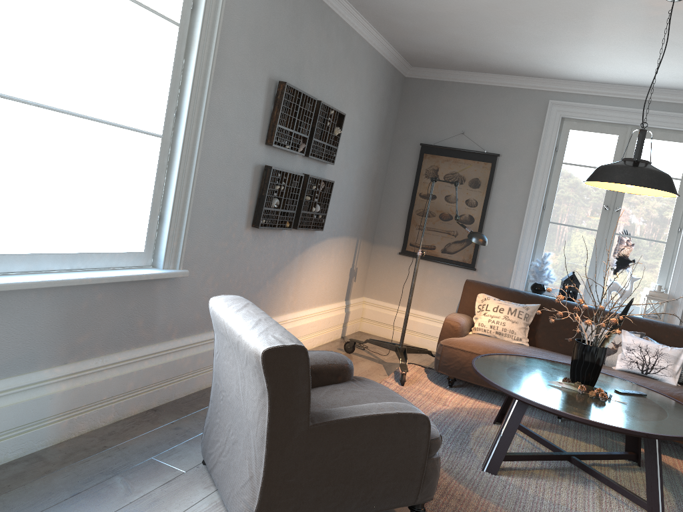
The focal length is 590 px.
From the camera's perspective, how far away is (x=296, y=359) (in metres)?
2.05

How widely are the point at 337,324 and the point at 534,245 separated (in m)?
2.01

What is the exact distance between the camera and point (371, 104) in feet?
17.5

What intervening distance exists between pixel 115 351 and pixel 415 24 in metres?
3.25

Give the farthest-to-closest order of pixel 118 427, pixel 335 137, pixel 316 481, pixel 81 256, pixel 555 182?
pixel 555 182
pixel 335 137
pixel 118 427
pixel 81 256
pixel 316 481

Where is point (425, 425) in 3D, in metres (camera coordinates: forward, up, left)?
(2.34, -0.68, -0.33)

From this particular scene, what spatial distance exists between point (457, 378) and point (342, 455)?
249 centimetres

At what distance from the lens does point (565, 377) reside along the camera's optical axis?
3.66 meters

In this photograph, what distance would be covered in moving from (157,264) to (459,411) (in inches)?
91.0

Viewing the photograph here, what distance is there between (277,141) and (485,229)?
2.65 metres

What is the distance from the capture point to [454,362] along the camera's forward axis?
14.8ft

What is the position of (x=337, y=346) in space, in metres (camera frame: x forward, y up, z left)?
(5.37, -0.86, 0.03)

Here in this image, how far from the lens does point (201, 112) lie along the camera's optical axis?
3138 mm

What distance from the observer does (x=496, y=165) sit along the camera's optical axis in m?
5.67

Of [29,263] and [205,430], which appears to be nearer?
[29,263]

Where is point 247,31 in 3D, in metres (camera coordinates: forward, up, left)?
(3.41, 1.27, 0.54)

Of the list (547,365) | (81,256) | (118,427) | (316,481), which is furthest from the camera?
(547,365)

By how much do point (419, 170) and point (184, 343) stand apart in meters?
3.29

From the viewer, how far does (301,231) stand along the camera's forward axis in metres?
4.56

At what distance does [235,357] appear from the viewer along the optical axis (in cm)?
235

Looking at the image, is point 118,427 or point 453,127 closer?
point 118,427

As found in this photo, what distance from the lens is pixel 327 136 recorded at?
4.50 metres
